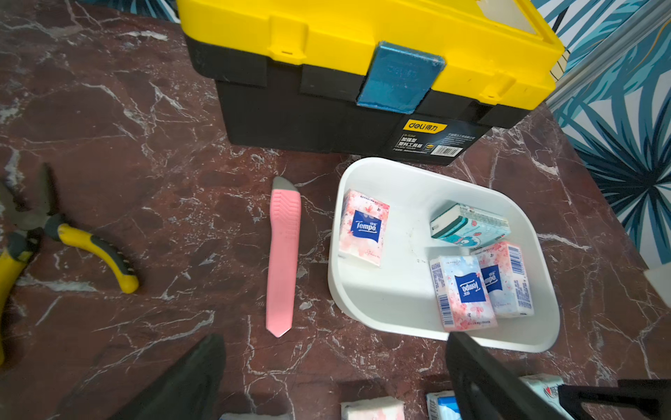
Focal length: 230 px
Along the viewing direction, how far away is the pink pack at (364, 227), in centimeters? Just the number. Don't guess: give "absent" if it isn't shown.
25.9
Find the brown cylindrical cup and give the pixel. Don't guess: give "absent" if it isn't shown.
absent
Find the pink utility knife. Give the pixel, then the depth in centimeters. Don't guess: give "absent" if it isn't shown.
(283, 254), 24.4 cm
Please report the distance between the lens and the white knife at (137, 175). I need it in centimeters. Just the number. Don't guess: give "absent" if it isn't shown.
absent
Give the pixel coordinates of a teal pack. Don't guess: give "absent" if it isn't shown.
(468, 227)
